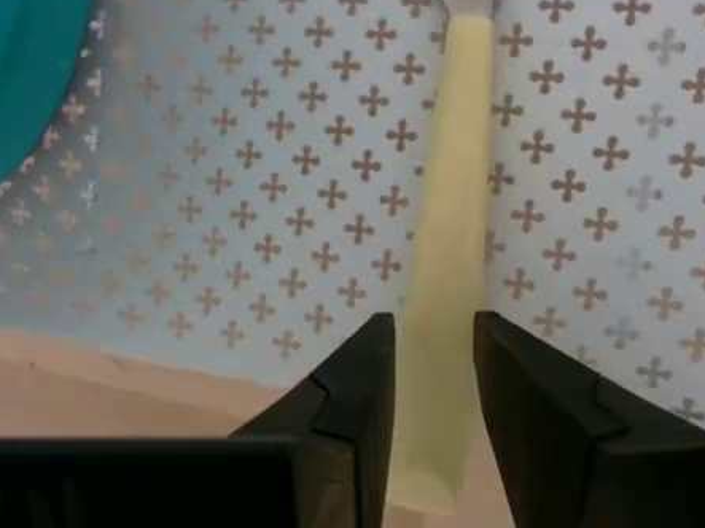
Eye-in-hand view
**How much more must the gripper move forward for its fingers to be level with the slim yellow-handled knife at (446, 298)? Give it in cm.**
0.9 centimetres

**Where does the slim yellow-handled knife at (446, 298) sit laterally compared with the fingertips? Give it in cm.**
0.4 centimetres right

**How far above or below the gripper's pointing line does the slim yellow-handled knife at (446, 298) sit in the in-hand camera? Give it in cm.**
0.4 centimetres up

